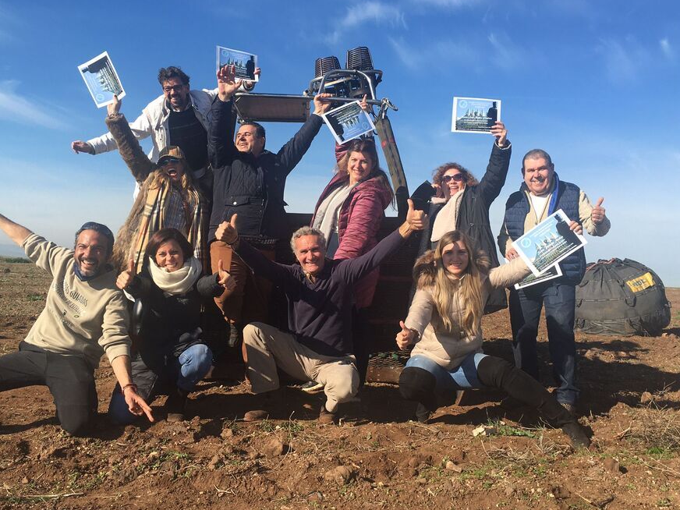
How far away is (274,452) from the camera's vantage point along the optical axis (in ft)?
11.0

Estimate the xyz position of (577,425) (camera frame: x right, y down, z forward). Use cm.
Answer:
(151, 109, 357)

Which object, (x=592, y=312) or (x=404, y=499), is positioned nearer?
(x=404, y=499)

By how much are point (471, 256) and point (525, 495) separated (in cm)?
167

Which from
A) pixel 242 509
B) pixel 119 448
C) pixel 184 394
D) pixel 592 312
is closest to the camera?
pixel 242 509

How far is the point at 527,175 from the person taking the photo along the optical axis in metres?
4.50

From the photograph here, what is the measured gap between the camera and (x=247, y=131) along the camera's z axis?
194 inches

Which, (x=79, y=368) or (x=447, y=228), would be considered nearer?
(x=79, y=368)

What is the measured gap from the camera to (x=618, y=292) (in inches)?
339

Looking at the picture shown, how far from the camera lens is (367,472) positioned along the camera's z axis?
3.08 meters

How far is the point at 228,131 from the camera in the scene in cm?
459

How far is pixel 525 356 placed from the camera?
466cm

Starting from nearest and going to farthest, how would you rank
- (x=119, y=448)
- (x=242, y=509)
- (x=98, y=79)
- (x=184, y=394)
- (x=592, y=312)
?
(x=242, y=509) < (x=119, y=448) < (x=184, y=394) < (x=98, y=79) < (x=592, y=312)

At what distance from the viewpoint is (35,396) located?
4.58 meters

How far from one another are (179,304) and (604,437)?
301cm

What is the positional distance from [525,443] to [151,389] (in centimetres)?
253

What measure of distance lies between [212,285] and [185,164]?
135 centimetres

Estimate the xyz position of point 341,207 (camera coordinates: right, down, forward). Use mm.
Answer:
(15, -387, 4564)

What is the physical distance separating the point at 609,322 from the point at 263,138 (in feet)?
20.7

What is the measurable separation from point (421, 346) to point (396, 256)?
3.97ft

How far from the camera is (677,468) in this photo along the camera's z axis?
3074 millimetres

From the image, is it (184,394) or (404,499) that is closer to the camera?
(404,499)

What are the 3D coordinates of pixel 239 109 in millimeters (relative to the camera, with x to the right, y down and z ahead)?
(-1122, -1627, 6205)
